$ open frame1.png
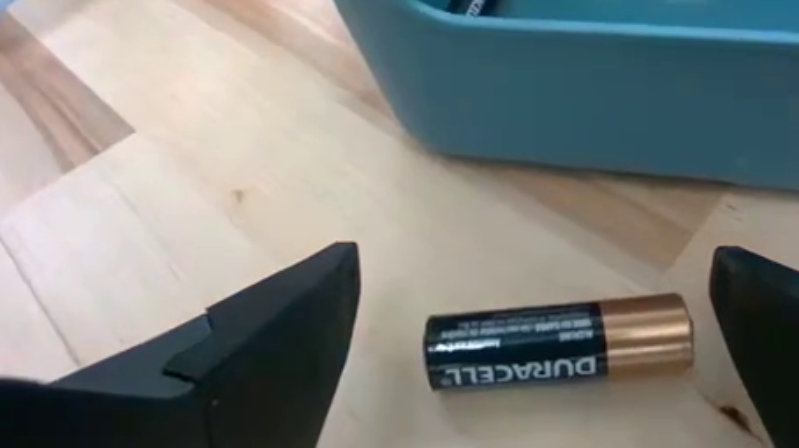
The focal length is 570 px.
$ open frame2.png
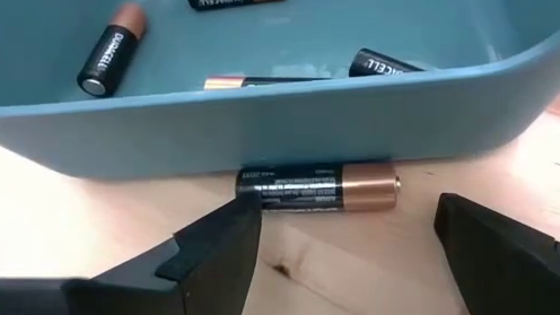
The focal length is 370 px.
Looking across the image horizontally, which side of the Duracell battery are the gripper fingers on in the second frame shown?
right

